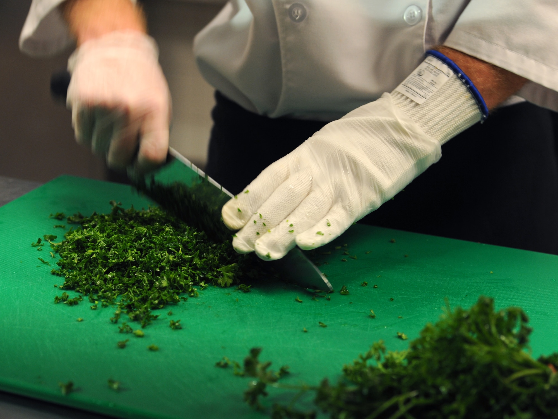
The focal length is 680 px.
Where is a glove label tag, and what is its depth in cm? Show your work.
Location: (425, 80)
Opposite edges: (405, 95), (445, 64)
Span in the image = √((445 - 405)² + (95 - 64)²) = 51 px
Actual span ≈ 4.2 cm
Distance from the camera = focal length × actual span / span in the image = 680 × 4.2 / 51 = 56.0 cm
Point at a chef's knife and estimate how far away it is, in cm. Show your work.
Location: (204, 204)
Opposite edges: (50, 88), (331, 289)
Span in the image = √((331 - 50)² + (289 - 88)²) = 345 px
Actual span ≈ 28.9 cm
Distance from the camera = focal length × actual span / span in the image = 680 × 28.9 / 345 = 57.0 cm
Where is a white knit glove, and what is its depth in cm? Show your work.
Location: (347, 168)
Opposite edges: (233, 244), (469, 92)
Span in the image = √((469 - 233)² + (244 - 92)²) = 281 px
Actual span ≈ 23.3 cm
Distance from the camera = focal length × actual span / span in the image = 680 × 23.3 / 281 = 56.4 cm
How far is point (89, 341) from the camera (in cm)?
46.7
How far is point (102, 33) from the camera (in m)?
0.588
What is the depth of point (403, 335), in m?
0.496
